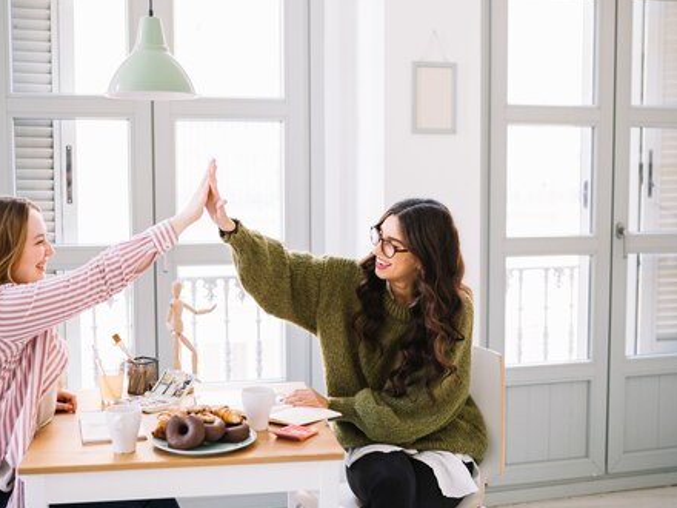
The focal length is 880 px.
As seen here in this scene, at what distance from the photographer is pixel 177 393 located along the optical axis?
7.37ft

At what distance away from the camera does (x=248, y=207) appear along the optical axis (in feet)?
11.2

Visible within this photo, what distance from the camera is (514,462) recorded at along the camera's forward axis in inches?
143

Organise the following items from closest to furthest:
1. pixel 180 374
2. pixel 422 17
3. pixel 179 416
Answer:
pixel 179 416 → pixel 180 374 → pixel 422 17

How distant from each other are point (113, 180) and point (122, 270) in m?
1.33

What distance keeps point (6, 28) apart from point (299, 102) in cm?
108

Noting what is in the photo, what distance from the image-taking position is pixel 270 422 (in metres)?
2.06

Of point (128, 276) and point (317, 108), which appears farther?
point (317, 108)

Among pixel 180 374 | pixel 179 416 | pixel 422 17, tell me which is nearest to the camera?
pixel 179 416

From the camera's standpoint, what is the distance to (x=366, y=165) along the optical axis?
328 cm

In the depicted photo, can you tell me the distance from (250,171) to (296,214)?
24 centimetres

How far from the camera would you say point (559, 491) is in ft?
12.1

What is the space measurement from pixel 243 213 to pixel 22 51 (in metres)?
0.99

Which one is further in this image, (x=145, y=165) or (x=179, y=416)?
(x=145, y=165)

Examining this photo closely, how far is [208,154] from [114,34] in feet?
1.80

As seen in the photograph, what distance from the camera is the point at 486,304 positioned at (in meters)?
3.53

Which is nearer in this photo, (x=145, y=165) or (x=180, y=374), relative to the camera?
(x=180, y=374)

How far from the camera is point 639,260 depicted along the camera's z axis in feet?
12.5

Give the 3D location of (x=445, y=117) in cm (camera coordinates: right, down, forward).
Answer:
(39, -50, 321)

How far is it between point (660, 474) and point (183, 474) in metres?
2.76

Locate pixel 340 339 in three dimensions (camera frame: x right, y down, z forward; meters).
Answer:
(0.01, 0.23, 2.39)

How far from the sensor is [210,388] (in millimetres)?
3312

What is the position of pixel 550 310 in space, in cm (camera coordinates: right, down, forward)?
(89, 24, 370)
